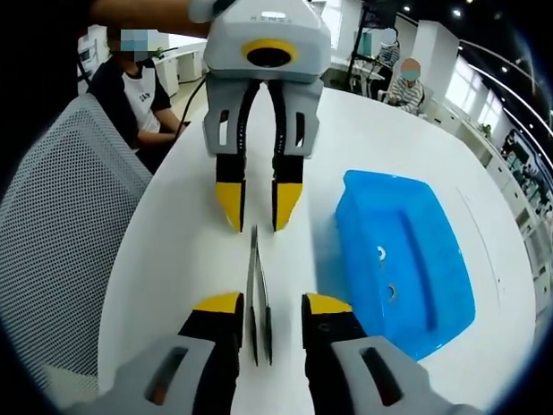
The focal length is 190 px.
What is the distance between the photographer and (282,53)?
75 millimetres

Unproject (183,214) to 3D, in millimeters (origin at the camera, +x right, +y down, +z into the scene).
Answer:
(-97, 7, 181)

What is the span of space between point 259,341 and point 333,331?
3.09 inches

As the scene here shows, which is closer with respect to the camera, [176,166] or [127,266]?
[127,266]

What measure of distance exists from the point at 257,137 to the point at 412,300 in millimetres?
302

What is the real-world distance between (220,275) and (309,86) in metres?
0.166

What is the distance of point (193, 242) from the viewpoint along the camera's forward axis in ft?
0.532

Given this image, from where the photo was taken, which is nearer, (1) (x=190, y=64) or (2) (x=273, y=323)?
(2) (x=273, y=323)

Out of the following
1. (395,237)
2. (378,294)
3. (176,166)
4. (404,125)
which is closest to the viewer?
(378,294)

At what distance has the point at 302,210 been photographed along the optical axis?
198 millimetres

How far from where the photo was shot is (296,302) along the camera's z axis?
0.138 metres

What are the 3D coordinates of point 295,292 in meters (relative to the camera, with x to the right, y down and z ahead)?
(0.016, 0.069, 0.144)

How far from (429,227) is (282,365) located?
202mm

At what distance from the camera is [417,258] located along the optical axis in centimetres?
16.6

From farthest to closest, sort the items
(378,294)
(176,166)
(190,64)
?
(190,64)
(176,166)
(378,294)

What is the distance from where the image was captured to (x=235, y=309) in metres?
0.086

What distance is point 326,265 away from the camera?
161 millimetres

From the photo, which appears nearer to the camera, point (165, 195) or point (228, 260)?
point (228, 260)

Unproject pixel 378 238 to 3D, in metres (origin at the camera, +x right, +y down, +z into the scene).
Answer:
(0.109, 0.033, 0.181)

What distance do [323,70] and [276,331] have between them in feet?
0.613

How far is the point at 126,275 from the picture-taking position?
13.0 cm

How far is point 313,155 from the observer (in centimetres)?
26.5

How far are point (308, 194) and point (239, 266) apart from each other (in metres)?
0.112
